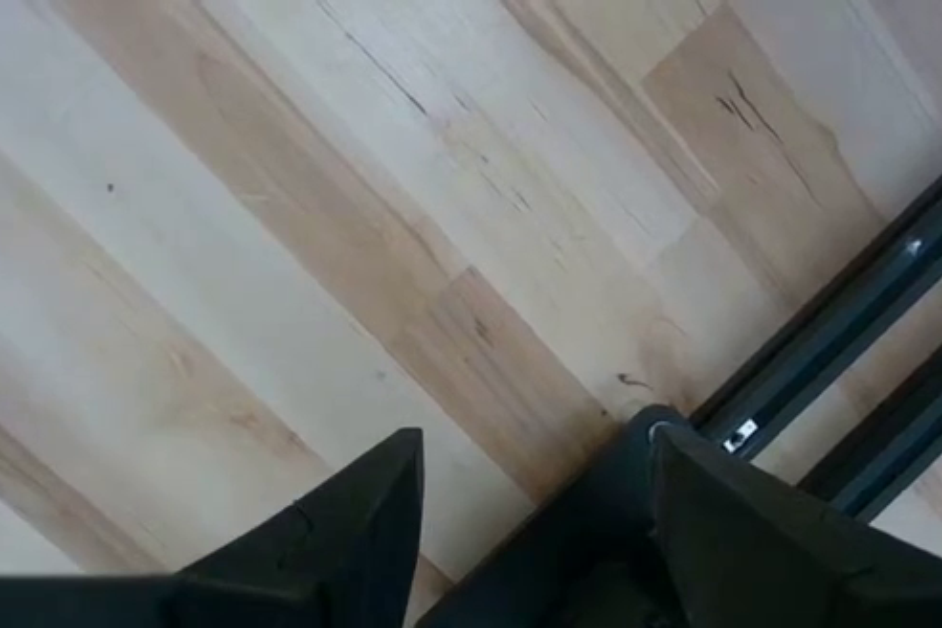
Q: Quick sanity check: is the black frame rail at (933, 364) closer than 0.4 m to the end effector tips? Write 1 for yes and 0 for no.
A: 1
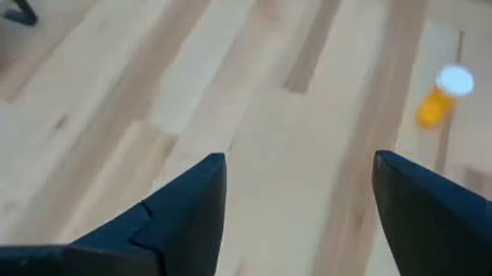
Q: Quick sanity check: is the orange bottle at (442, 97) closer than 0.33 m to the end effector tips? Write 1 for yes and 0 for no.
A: 1
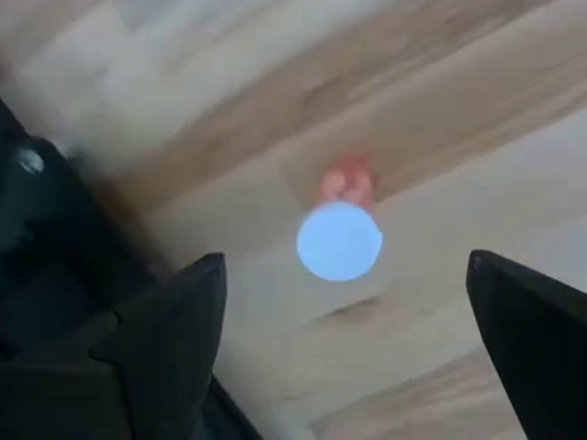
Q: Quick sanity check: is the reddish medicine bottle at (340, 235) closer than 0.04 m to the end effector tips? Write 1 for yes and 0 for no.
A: 1
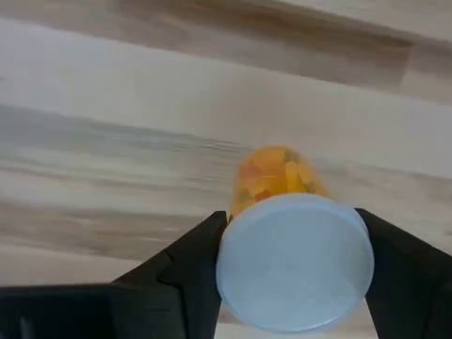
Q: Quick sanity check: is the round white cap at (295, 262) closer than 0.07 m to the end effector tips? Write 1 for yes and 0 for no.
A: 1
